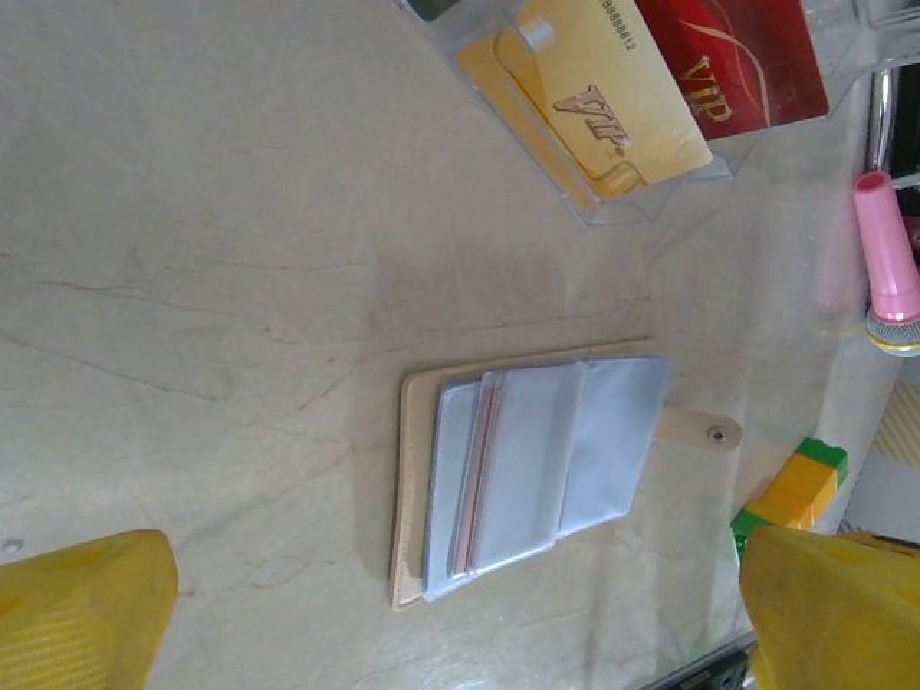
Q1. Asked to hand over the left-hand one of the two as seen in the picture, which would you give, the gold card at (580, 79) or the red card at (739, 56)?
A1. The gold card

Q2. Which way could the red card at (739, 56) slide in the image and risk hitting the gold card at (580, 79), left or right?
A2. Left

